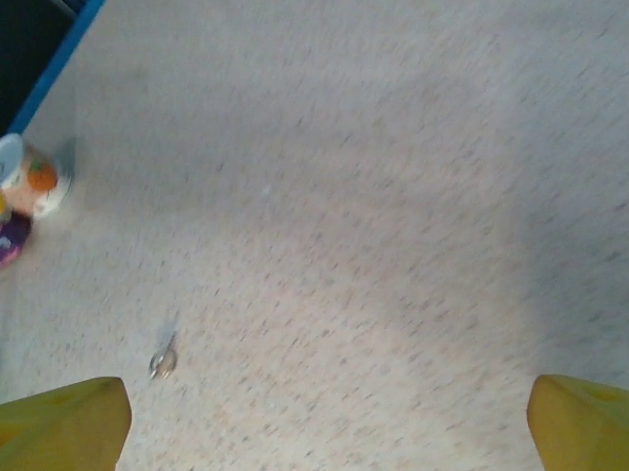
sensor-to-spot at (55, 6) distance: 671 millimetres
depth of the spot at (474, 434): 227 millimetres
sensor-to-spot at (508, 27) distance: 322 millimetres
range to the spot at (593, 34): 290 millimetres
